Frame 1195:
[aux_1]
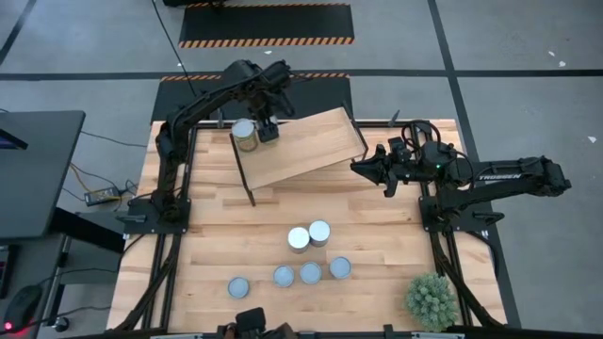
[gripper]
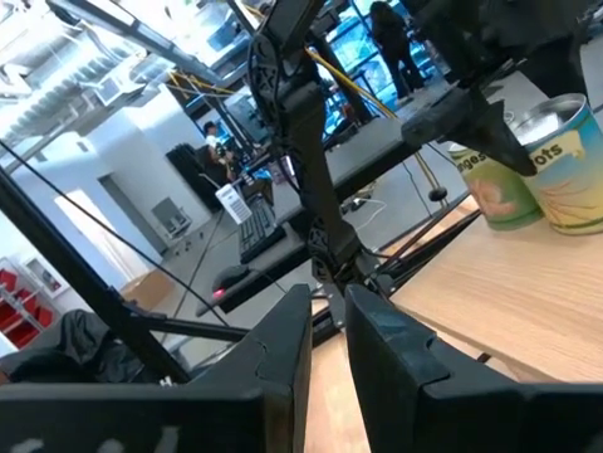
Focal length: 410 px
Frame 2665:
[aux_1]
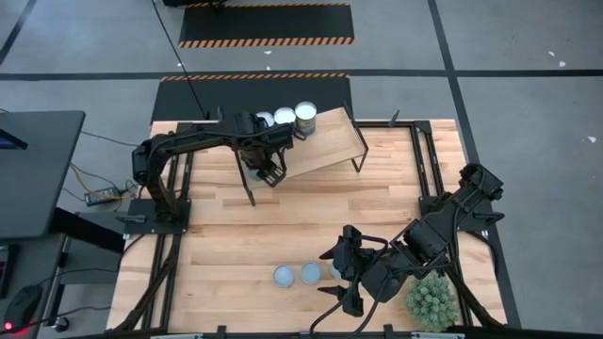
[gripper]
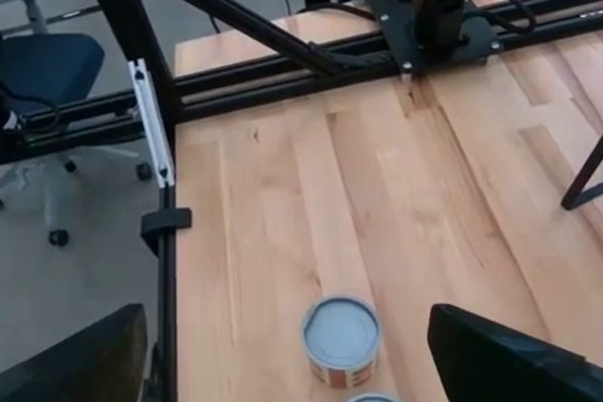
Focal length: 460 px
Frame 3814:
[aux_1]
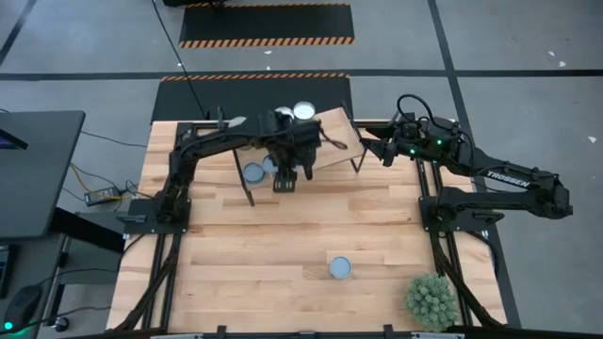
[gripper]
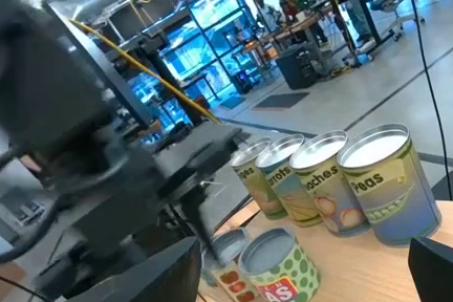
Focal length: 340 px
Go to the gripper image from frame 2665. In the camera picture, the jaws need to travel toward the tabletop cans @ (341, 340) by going down.
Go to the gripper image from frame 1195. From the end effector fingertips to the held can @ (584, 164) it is 0.309 m.
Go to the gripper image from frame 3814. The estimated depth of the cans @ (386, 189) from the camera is 0.294 m.
